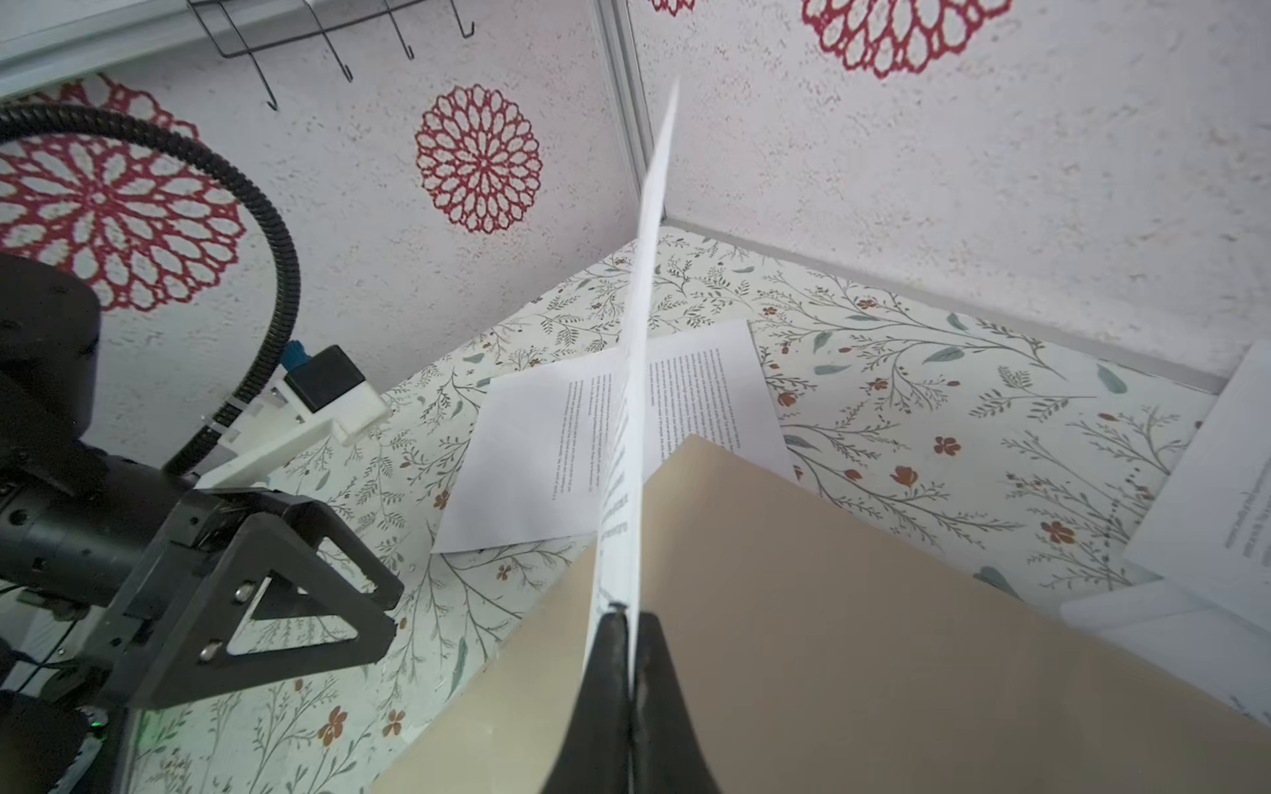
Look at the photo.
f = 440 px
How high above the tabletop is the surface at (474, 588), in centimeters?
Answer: roughly 0.0 cm
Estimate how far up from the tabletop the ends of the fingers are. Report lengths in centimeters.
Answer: roughly 19.2 cm
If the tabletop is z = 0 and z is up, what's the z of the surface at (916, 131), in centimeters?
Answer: roughly 12.4 cm
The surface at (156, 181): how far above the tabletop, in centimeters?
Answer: roughly 26.6 cm
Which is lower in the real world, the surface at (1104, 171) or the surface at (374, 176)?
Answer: the surface at (1104, 171)
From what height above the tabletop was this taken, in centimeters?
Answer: roughly 28.9 cm
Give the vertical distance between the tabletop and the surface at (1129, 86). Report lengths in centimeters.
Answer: roughly 15.4 cm
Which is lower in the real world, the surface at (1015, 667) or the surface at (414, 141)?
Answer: the surface at (1015, 667)
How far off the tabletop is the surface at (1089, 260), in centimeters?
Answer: roughly 3.9 cm
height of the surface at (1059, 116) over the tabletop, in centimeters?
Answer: roughly 13.7 cm
